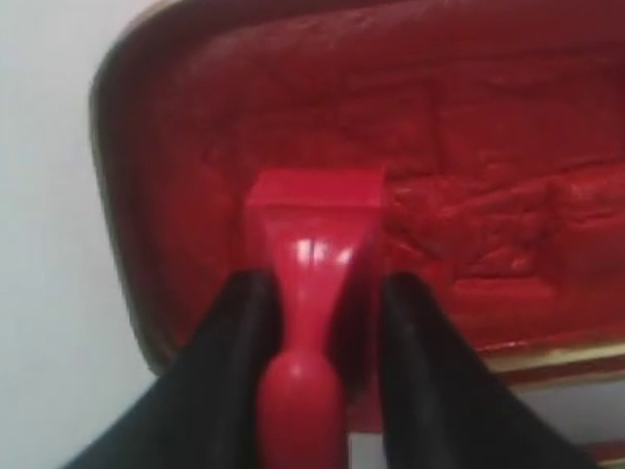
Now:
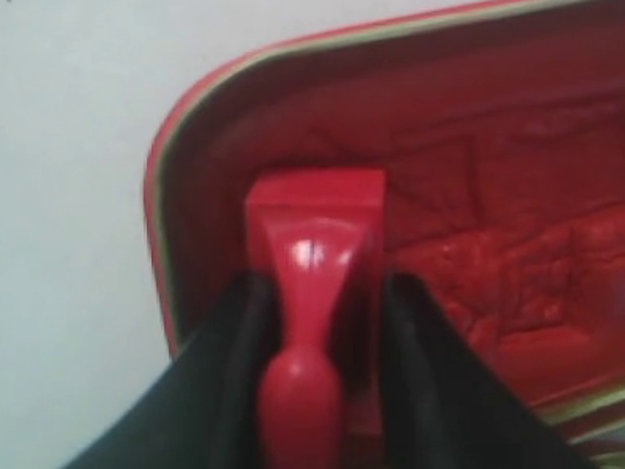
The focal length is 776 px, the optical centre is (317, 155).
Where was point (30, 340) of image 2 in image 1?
[27, 291]
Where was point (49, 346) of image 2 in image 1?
[48, 299]
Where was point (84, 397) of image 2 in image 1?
[82, 354]
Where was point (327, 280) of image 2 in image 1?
moved
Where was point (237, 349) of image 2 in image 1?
on the gripper
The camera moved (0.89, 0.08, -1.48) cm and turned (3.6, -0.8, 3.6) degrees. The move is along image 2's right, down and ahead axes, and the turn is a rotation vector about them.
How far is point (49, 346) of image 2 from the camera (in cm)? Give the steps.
Match in image 1: (48, 299)
Lens distortion: small
With the camera's turn undone = (48, 299) rotated by (-3.6, 0.8, -3.6) degrees = (67, 366)
Shift in y = 366 - 346 = 20 px
Pixels from centre = 366 - 155 = 211 px
Depth = (focal length * move down - pixels from centre * move ahead) / shift = (776 * 0.08 - 211 * (-1.48)) / 20 = (62.08 - (-312.28)) / 20 = 374.36 / 20 = 18.7 cm
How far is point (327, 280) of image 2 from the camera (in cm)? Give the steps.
Match in image 1: it moved, so can't triangulate
Depth ~ 10.8 cm
